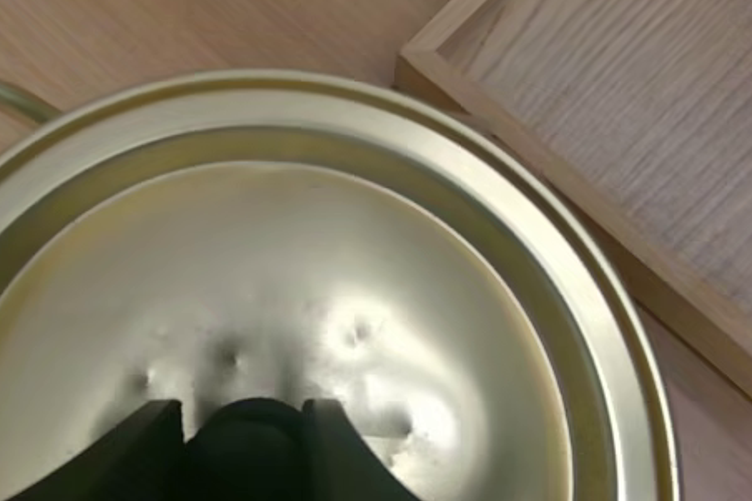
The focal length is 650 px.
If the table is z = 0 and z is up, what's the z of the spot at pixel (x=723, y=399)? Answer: 0.0 inches.
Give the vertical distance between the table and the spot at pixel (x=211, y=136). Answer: 3.0 inches.
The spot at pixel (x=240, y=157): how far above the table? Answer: 2.9 inches.
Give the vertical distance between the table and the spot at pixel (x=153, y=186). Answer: 2.8 inches.
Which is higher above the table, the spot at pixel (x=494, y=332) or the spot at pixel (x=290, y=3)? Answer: The spot at pixel (x=494, y=332).
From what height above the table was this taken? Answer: 8.3 inches.
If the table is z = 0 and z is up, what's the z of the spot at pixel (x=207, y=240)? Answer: 2.8 inches.
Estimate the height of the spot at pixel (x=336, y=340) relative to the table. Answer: 2.6 inches.
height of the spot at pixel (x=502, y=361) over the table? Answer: 2.7 inches.
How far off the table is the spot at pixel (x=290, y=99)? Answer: 3.1 inches.
